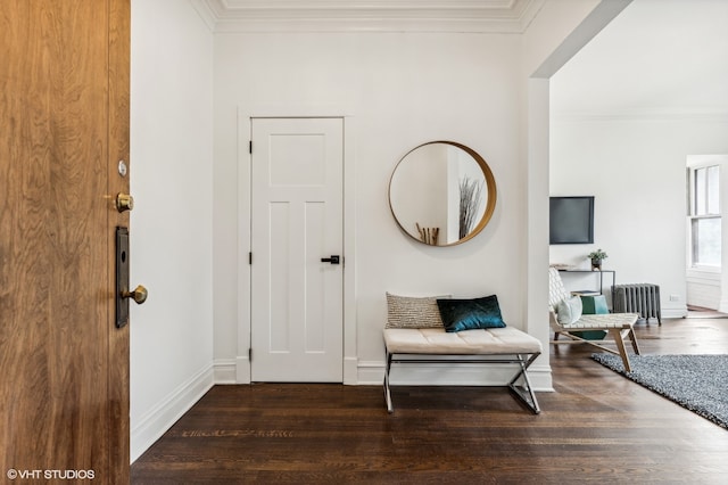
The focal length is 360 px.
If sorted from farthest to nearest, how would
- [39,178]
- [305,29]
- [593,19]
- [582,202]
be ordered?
[582,202]
[305,29]
[593,19]
[39,178]

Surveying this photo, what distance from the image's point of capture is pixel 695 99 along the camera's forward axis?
15.1 feet

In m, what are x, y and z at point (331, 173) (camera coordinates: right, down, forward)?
(-0.25, -0.53, 2.78)

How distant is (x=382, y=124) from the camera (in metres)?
2.80

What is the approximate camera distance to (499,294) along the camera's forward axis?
281cm

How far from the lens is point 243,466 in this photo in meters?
1.77

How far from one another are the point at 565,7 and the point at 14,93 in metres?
2.71

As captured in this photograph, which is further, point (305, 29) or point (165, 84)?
point (305, 29)

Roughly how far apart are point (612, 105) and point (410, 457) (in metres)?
5.03

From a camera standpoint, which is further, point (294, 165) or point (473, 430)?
point (294, 165)

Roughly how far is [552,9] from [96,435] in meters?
3.13

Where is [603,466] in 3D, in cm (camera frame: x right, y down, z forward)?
(117, 110, 178)

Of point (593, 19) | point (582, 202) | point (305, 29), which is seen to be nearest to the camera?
point (593, 19)

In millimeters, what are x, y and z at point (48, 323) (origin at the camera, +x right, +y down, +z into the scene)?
(-706, 182, 811)

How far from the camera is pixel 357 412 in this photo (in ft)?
7.59

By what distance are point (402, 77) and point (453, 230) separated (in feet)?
4.08

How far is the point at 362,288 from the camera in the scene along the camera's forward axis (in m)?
2.80

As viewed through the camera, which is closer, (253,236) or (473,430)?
(473,430)

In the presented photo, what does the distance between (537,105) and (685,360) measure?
2.66 meters

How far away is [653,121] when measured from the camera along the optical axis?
16.4 ft

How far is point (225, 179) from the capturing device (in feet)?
9.16

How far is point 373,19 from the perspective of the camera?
9.04ft

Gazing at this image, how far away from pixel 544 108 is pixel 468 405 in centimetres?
219
